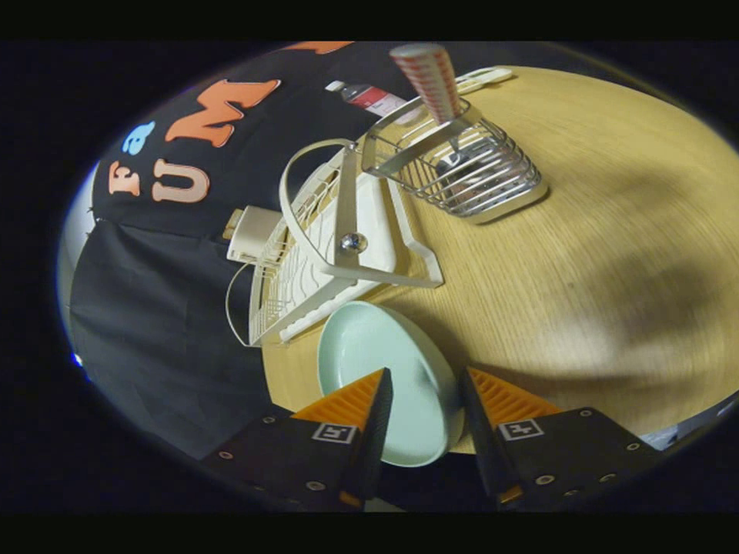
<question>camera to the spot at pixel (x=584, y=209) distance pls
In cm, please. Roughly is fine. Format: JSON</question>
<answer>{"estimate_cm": 10}</answer>
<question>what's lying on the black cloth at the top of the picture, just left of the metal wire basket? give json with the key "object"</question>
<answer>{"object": "bottle with a red label"}</answer>
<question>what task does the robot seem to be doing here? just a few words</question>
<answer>handling a bowl near a dish rack</answer>
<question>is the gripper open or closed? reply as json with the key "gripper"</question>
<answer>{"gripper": "open"}</answer>
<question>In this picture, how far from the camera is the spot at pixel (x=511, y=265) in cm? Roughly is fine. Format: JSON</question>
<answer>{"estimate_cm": 14}</answer>
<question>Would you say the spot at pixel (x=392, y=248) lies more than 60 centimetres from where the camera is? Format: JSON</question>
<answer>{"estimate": false}</answer>
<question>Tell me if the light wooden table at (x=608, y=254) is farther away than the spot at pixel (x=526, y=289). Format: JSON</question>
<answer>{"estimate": false}</answer>
